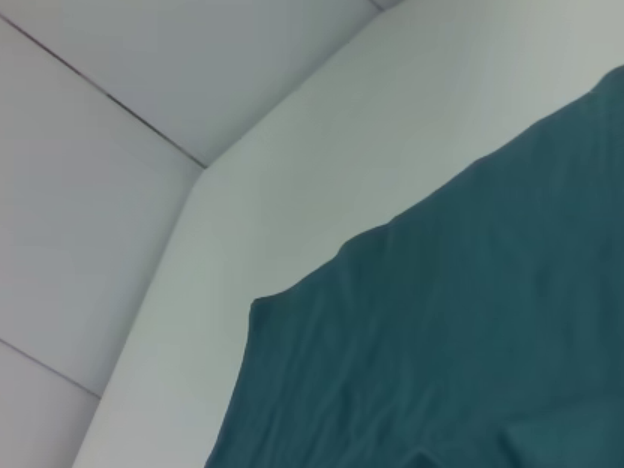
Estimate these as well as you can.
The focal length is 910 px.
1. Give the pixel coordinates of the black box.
no black box in this image
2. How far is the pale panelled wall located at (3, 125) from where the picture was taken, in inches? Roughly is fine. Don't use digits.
forty-six inches
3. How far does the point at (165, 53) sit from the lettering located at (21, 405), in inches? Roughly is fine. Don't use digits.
lettering not visible
